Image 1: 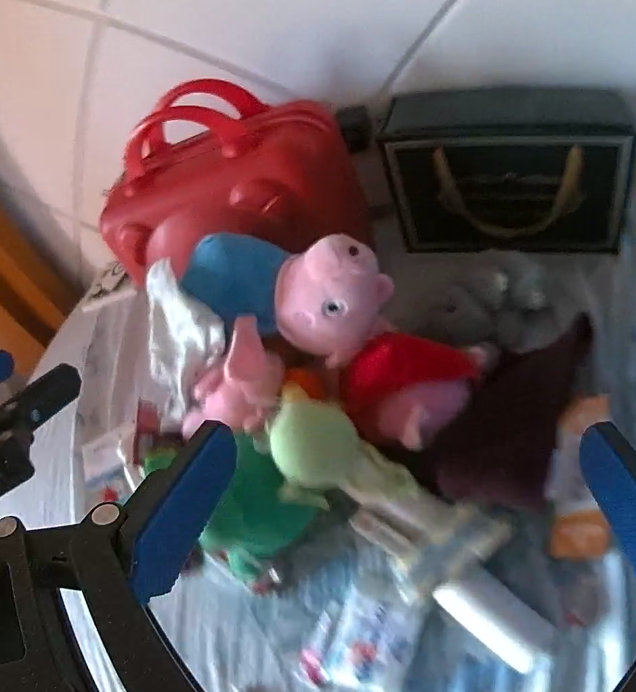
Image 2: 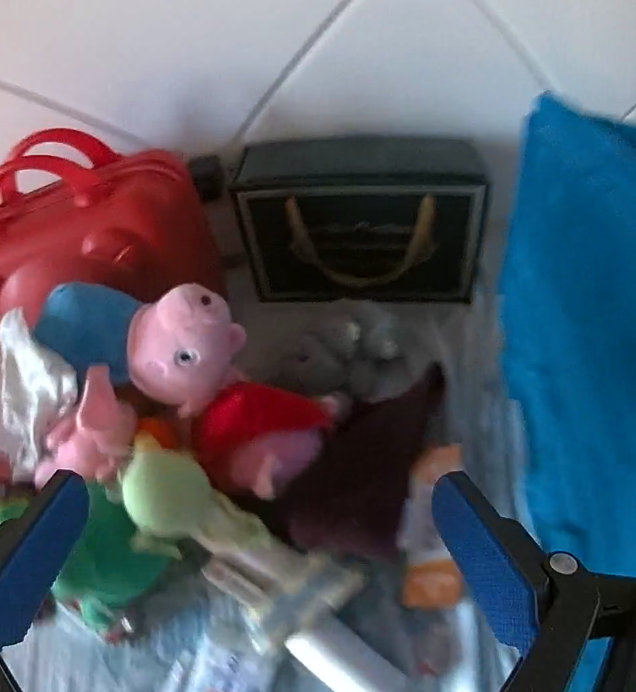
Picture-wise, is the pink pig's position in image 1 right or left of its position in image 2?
right
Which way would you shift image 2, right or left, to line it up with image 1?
right
